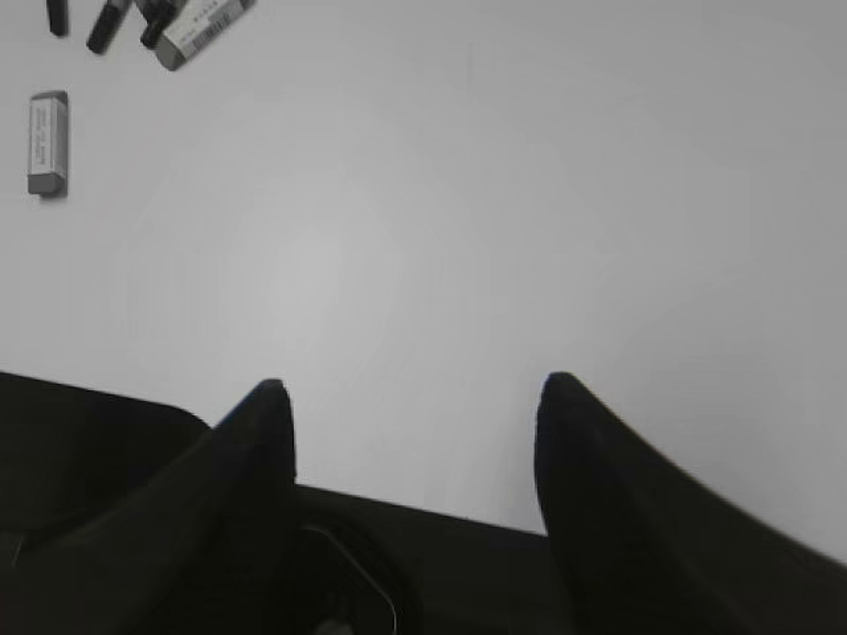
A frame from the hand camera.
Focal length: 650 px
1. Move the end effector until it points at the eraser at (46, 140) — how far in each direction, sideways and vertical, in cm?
18.5 left, 0.6 up
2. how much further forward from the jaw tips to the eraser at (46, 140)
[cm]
24.1
